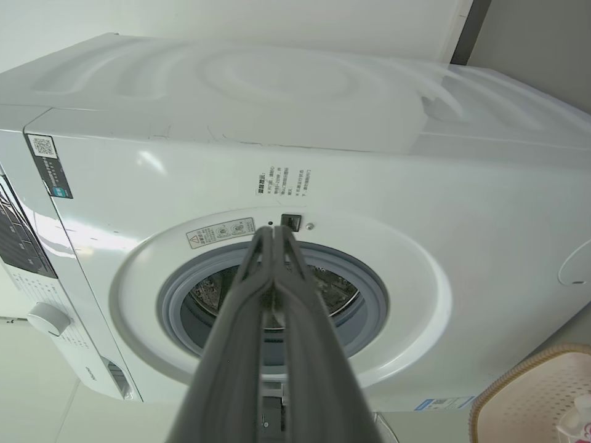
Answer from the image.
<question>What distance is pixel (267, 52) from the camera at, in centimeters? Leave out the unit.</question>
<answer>61.2</answer>
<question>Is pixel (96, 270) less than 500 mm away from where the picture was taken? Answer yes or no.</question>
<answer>Yes.</answer>
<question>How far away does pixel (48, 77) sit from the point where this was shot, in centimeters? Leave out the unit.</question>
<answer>33.1</answer>
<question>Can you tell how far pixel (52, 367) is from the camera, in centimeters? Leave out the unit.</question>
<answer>106.8</answer>
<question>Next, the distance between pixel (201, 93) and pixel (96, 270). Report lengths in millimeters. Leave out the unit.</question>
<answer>249</answer>
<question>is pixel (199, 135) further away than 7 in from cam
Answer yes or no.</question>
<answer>Yes.</answer>
